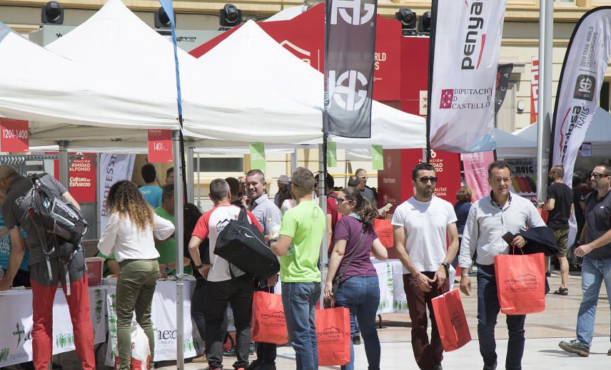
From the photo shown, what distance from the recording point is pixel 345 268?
47.3 feet

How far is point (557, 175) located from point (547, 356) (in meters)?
11.7

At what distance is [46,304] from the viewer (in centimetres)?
1427

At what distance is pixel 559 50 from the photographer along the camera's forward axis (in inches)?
2200

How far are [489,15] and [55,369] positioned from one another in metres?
5.94

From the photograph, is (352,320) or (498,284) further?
(352,320)

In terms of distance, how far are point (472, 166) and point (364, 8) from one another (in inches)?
590

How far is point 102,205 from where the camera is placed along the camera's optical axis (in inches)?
1327

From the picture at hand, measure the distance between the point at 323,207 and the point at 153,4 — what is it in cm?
3570

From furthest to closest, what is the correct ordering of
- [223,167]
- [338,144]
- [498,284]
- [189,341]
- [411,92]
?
[223,167], [411,92], [338,144], [189,341], [498,284]

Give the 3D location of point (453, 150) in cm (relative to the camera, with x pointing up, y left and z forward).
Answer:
(36, -151, 1822)

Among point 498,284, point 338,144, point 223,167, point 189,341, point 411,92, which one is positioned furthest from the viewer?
point 223,167

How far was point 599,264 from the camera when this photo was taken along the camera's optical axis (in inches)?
697

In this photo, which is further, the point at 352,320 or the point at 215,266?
the point at 352,320

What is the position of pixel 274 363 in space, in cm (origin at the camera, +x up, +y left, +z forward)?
(-164, 28, 1632)

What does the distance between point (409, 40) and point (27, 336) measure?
17.9 metres

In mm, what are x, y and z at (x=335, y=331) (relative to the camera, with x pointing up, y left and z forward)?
(-1166, -236, 14252)

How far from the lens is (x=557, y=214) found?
28724 millimetres

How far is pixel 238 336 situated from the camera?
15.7 m

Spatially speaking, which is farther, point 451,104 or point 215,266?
point 451,104

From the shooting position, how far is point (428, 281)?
14276 mm

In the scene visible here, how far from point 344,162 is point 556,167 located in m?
20.4

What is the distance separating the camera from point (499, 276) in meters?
13.7
